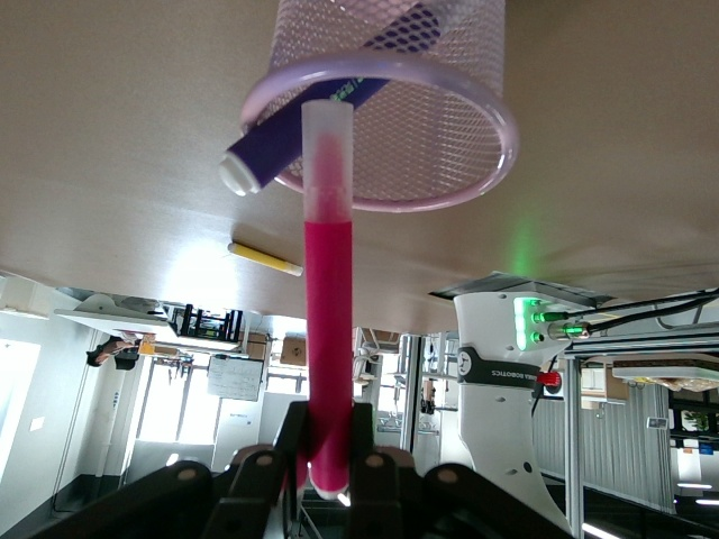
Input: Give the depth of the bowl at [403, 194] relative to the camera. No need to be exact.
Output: I can't answer that: there isn't a bowl in the photo.
